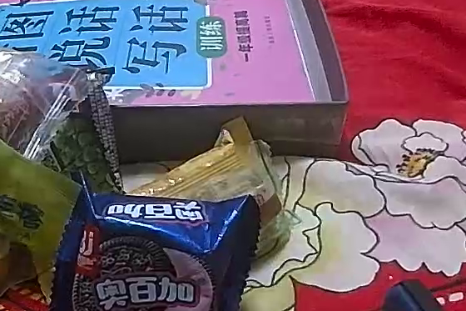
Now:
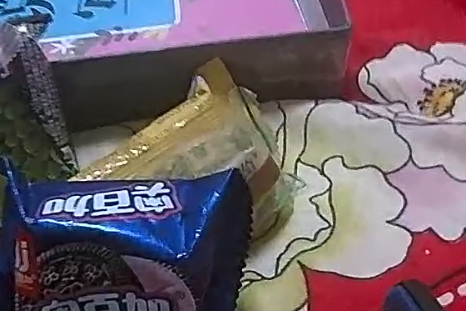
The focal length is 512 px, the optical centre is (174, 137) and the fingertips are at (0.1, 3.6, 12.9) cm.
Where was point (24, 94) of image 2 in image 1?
[92, 128]
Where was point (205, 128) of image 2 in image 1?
[227, 169]
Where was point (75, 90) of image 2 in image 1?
[122, 130]
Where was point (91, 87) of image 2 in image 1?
[135, 130]
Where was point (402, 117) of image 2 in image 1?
[382, 175]
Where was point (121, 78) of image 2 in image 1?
[160, 125]
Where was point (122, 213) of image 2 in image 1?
[166, 219]
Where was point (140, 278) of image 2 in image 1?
[175, 266]
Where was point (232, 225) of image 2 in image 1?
[244, 239]
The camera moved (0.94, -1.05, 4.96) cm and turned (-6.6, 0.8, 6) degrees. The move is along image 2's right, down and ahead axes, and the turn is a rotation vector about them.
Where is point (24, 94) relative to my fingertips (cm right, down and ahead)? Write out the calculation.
Same point in image 1: (92, 128)
Lens distortion: small
Without the rotation = (92, 128) rotated by (6.6, -0.8, -6) degrees = (80, 78)
Disparity in x = 80 − 24 = 56 px
Pixels from centre = 80 − 174 = -94 px
Depth = (focal length × move right − pixels from centre × move ahead) / disparity = (512 × 0.94 − (-94) × 4.96) / 56 = (481.28 − (-466.24)) / 56 = 947.52 / 56 = 16.9 cm
Right of the camera ≈ -5.1 cm
Down from the camera ≈ -1.5 cm
Offset = (right, down, depth) − fingertips = (-5.1, -1.5, 16.9) − (0.1, 3.6, 12.9) = (-5.2, -5.1, 4.0) cm
Is that point where the fingertips would close? no
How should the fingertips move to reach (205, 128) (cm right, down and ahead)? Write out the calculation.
Same point in image 1: (227, 169)
Lens distortion: small
Without the rotation = (227, 169) rotated by (6.6, -0.8, -6) degrees = (220, 105)
Disparity in y = 105 − 128 = -23 px
Pixels from centre = 105 − 137 = -32 px
Depth = (focal length × move down − pixels from centre × move ahead) / disparity = (512 × (-1.05) − (-32) × 4.96) / (-23) = (-537.6 − (-158.72)) / (-23) = -378.88 / (-23) = 16.5 cm
Right of the camera = (x − centre x) × depth / focal length = (205 − 174) × 16.5 / 512 = 1.0 cm
Down from the camera = (y − centre y) × depth / focal length = (128 − 137) × 16.5 / 512 = -0.3 cm
Offset = (right, down, depth) − fingertips = (1.0, -0.3, 16.5) − (0.1, 3.6, 12.9) = (0.9, -3.9, 3.6) cm
Is that point where the fingertips would close? no
